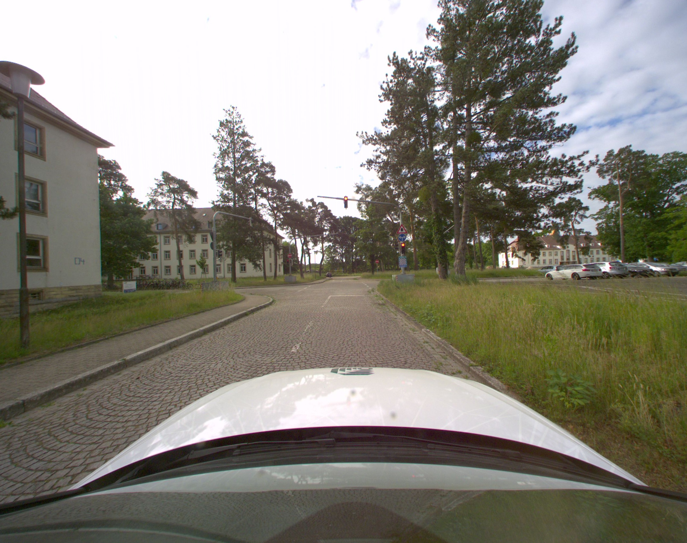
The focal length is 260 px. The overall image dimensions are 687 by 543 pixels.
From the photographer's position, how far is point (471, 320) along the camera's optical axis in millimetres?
5270

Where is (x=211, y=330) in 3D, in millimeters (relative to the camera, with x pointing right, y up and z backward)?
(-4148, -1803, -7770)

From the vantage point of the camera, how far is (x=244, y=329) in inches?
287

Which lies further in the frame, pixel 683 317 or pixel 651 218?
pixel 651 218

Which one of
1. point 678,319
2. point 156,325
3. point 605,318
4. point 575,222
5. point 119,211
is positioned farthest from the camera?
point 575,222

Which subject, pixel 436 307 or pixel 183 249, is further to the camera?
pixel 183 249

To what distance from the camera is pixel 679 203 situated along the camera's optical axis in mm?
20429

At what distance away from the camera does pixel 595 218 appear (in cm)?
7168

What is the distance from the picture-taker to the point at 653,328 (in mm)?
3834

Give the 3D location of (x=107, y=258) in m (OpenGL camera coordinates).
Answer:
(-28.43, 1.32, -30.36)

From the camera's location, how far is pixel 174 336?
6.39 metres

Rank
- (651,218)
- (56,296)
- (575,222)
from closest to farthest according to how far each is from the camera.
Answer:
1. (56,296)
2. (651,218)
3. (575,222)

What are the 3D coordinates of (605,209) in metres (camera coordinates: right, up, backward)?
(68.71, 16.09, -68.68)

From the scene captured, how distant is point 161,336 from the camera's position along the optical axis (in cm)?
633

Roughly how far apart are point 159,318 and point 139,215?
3329cm

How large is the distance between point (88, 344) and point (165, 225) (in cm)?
6908

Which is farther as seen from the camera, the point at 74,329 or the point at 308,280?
the point at 308,280

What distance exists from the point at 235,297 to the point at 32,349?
10.0m

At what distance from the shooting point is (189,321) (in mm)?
8286

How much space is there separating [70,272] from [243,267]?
4262cm

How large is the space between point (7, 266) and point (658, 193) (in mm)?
100783

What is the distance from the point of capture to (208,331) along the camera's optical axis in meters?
7.52

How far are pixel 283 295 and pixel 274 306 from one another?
636 centimetres
